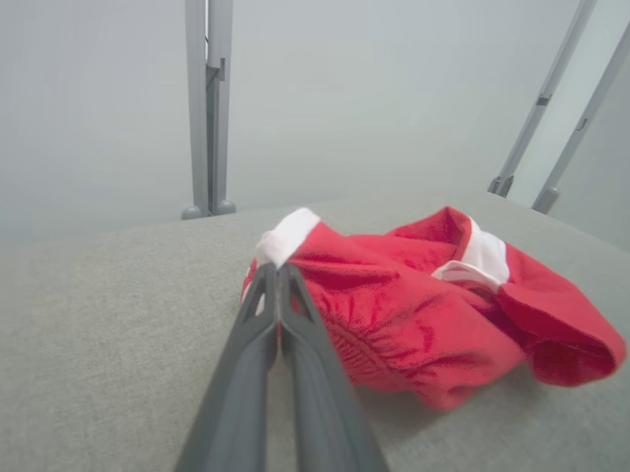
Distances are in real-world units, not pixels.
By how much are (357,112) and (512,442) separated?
65.0 centimetres

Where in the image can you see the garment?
[428, 309]

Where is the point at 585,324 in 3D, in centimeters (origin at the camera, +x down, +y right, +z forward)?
(4.4, 13.3, 16.9)

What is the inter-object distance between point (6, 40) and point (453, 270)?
56.8 cm

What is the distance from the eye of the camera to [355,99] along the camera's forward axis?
68.6cm

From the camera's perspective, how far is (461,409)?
19.0 centimetres

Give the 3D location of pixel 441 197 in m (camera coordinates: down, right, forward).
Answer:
(-0.059, 0.192, 0.513)

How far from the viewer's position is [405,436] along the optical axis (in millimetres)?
171

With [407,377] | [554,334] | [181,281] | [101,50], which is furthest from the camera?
[101,50]

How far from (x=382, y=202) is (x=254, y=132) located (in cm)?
30.7

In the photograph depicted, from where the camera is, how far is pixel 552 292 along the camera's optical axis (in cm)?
21.2

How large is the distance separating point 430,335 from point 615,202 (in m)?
1.05

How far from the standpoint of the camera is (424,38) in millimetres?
688

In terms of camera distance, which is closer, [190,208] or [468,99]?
[190,208]

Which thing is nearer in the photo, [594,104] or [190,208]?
[190,208]

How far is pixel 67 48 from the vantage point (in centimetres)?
39.3

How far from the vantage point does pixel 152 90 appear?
0.48m

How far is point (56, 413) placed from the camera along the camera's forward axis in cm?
14.4
